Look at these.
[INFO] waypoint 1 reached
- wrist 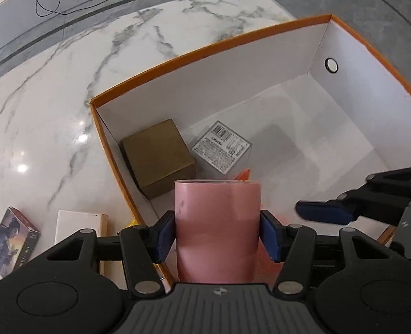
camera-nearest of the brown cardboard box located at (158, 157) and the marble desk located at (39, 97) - the brown cardboard box
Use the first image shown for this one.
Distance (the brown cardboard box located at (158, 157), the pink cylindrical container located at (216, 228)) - 13cm
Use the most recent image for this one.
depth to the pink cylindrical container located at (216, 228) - 12cm
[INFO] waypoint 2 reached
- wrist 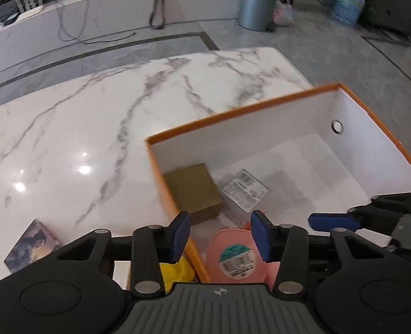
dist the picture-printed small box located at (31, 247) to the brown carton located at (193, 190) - 23cm
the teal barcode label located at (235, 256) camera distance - 20cm
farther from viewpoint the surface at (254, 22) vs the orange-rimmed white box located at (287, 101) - the surface at (254, 22)
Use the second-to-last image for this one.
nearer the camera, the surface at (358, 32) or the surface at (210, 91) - the surface at (210, 91)
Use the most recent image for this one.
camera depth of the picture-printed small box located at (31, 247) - 24cm
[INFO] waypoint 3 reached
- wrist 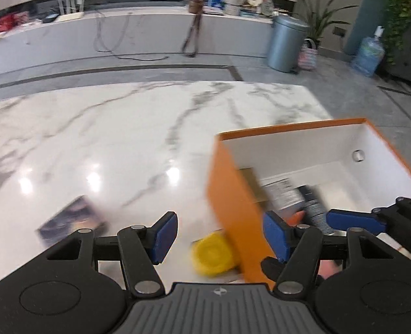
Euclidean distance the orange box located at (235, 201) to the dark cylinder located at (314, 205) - 15cm
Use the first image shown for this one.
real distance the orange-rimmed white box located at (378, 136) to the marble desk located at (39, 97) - 52cm
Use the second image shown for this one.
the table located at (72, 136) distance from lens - 37cm
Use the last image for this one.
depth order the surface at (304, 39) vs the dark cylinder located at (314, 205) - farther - the surface at (304, 39)
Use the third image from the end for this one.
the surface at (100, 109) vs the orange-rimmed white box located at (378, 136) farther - the orange-rimmed white box located at (378, 136)
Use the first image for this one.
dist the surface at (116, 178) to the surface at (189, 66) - 12cm
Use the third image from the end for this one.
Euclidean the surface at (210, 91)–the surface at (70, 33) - 124cm
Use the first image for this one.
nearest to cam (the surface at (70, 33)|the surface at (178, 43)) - the surface at (178, 43)
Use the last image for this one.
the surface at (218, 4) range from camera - 154cm
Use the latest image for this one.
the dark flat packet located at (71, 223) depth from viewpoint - 27cm
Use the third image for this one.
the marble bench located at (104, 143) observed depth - 40cm
